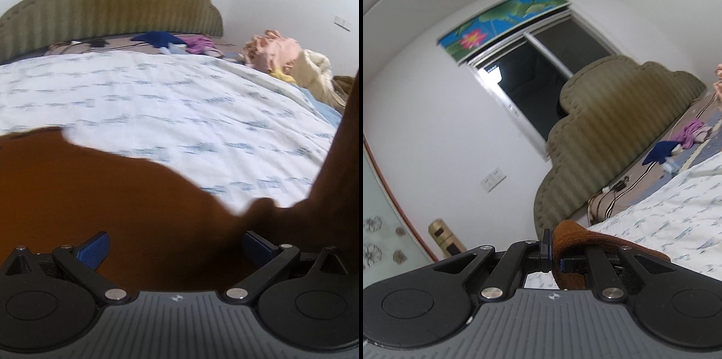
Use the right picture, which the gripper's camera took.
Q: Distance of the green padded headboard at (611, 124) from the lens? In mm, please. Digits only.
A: 1385
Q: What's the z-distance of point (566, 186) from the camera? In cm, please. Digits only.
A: 136.1
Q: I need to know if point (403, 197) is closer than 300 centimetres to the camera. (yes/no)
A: yes
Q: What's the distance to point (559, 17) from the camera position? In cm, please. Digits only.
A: 142.6
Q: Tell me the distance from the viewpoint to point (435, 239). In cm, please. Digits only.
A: 114.1
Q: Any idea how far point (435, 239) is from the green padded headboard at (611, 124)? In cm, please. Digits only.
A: 141.7
